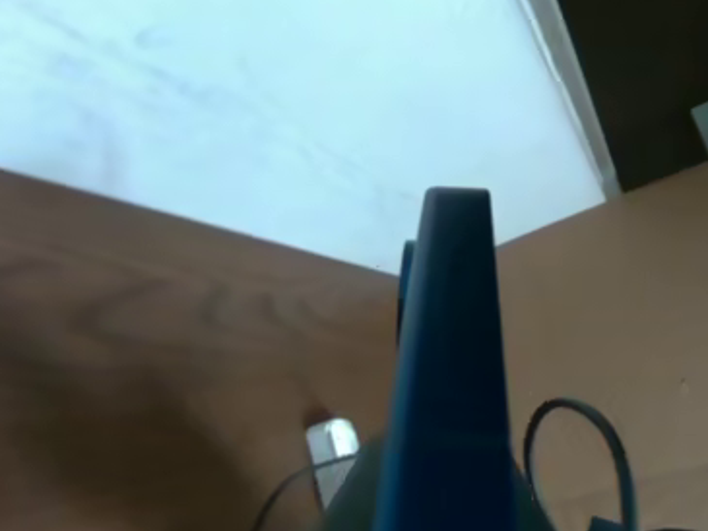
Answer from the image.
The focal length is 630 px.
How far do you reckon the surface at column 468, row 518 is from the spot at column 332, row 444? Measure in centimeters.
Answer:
61.9
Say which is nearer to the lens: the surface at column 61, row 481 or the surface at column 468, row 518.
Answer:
surface at column 468, row 518
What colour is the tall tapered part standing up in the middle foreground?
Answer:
Very dark blue
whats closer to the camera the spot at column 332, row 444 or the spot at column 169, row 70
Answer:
spot at column 169, row 70
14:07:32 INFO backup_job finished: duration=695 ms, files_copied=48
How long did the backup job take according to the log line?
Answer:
The backup job took 695 ms.
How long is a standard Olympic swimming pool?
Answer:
A standard Olympic swimming pool is 50 metres long.
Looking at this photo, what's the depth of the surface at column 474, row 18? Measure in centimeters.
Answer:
42.0
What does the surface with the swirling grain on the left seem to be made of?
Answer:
It seems to be wood, or something with a wood-grain finish.
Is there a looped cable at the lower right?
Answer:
Yes, there is.
